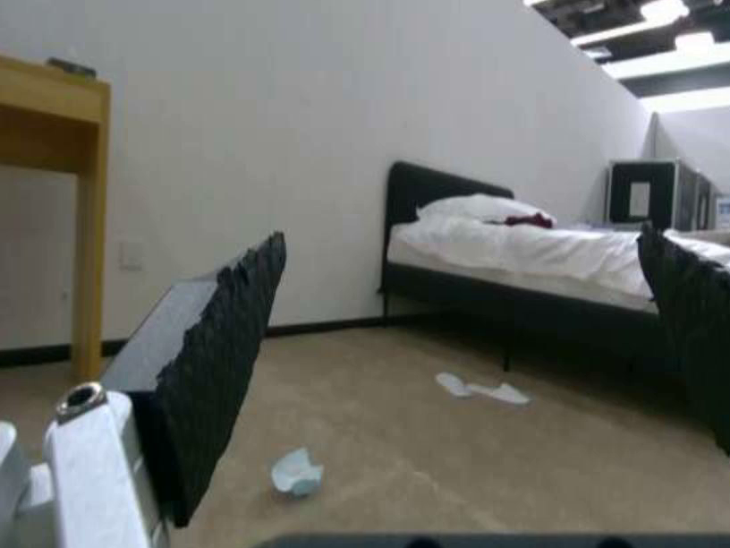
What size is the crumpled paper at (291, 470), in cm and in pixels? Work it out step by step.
True size ≈ 10.4 cm
Opposite edges: (280, 458), (312, 492)
Size in pixels = √((312 - 280)² + (492 - 458)²) = 47 px
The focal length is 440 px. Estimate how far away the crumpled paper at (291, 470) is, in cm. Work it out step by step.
Distance from the camera = focal length × true size / size in pixels = 440 × 10.4 / 47 = 97.4 cm
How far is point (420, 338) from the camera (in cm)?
260.0
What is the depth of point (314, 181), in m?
2.454
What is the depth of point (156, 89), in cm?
189.4
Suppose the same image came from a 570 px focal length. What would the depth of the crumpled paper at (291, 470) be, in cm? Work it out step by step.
Distance from the camera = focal length × true size / size in pixels = 570 × 10.4 / 47 = 126.1 cm
